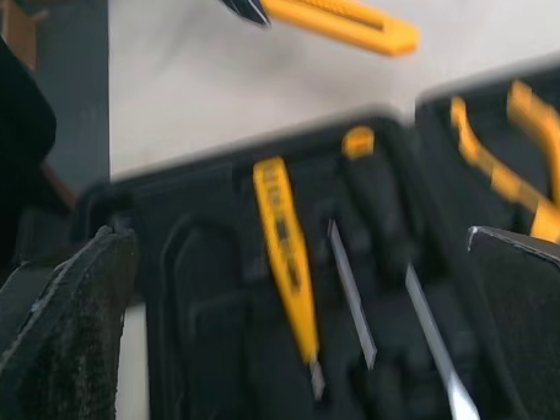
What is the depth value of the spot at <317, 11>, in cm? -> 26.0 cm
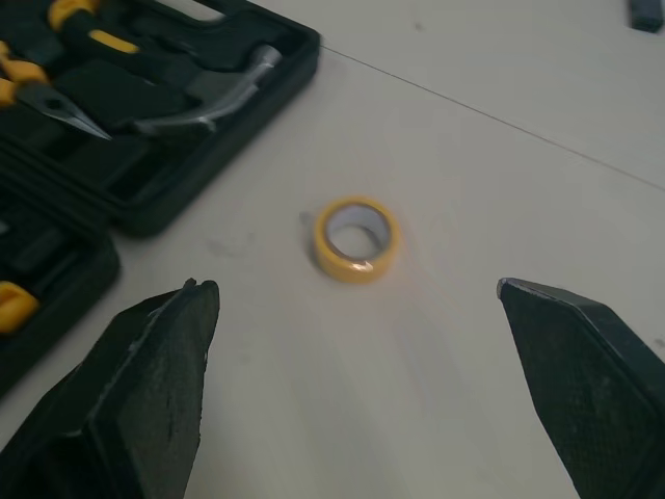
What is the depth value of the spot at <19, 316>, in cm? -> 17.6 cm
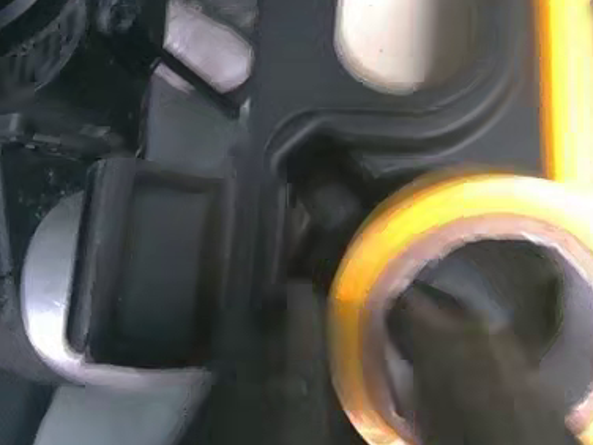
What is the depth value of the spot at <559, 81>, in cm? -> 11.2 cm
